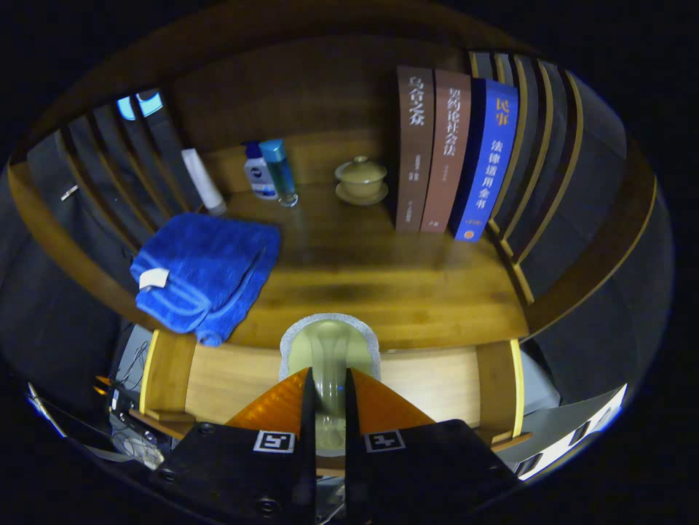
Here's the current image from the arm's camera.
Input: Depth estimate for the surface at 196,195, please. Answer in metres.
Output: The surface at 196,195 sits about 0.378 metres away.
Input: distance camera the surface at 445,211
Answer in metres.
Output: I'd estimate 0.299 metres.
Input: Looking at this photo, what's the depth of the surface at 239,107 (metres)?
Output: Depth: 0.287 metres.
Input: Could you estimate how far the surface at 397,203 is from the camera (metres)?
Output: The camera is 0.308 metres from the surface at 397,203.
